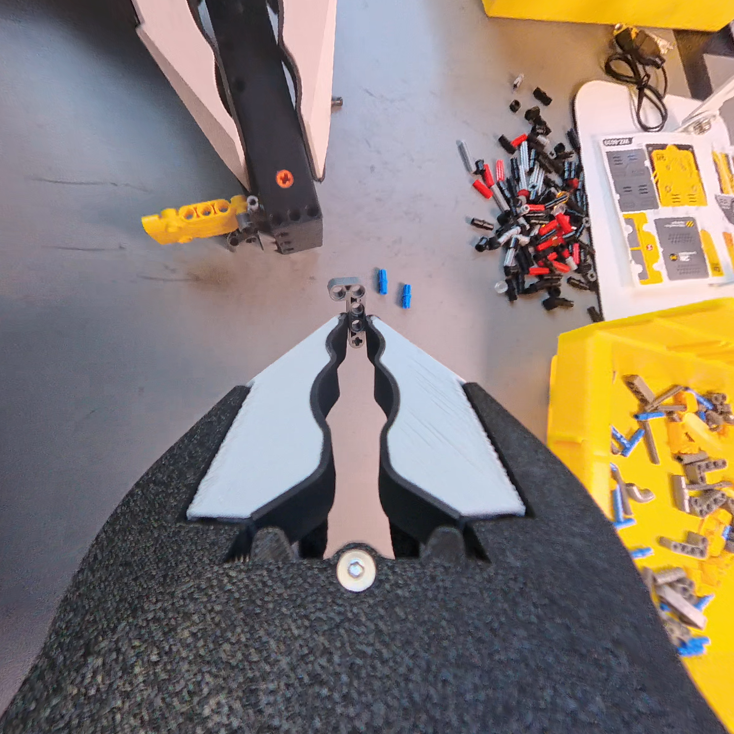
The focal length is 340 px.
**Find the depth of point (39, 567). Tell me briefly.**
Estimated at 160 millimetres.

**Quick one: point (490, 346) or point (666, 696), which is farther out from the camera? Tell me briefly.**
Point (490, 346) is further.

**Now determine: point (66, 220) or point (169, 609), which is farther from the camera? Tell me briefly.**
Point (66, 220) is further.

